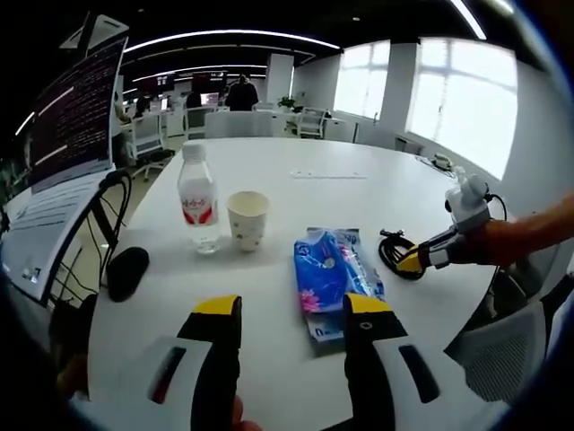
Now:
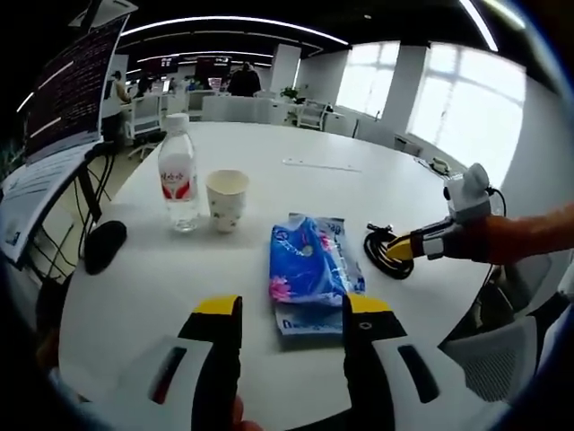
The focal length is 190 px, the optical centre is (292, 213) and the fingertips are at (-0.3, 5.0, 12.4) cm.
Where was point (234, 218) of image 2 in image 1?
[257, 238]
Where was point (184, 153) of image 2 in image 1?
[203, 179]
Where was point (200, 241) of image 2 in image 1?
[224, 261]
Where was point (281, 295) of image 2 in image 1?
[311, 307]
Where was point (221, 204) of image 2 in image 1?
[244, 225]
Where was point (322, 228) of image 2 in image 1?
[340, 240]
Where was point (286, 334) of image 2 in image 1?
[320, 341]
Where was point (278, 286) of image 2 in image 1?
[308, 299]
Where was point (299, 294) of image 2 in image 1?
[326, 303]
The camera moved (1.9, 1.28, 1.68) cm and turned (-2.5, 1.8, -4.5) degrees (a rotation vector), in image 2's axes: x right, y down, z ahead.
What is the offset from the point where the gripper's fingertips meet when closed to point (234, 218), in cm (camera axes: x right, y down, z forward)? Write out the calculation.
Match in image 1: (257, 238)
Lens distortion: too large to triangulate
Estimated depth ≈ 26.8 cm
Right of the camera ≈ -8.5 cm
Down from the camera ≈ 0.7 cm
From the fingertips = (right, down, depth) - fingertips = (-8.5, 0.7, 26.8) - (-0.3, 5.0, 12.4) = (-8.2, -4.3, 14.4) cm
Is that point where the fingertips would close? no
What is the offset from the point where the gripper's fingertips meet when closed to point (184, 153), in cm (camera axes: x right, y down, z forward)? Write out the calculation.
Match in image 1: (203, 179)
Lens distortion: too large to triangulate
Estimated depth ≈ 20.4 cm
Right of the camera ≈ -13.7 cm
Down from the camera ≈ -7.6 cm
From the fingertips = (right, down, depth) - fingertips = (-13.7, -7.6, 20.4) - (-0.3, 5.0, 12.4) = (-13.4, -12.6, 8.0) cm
Is that point where the fingertips would close? no
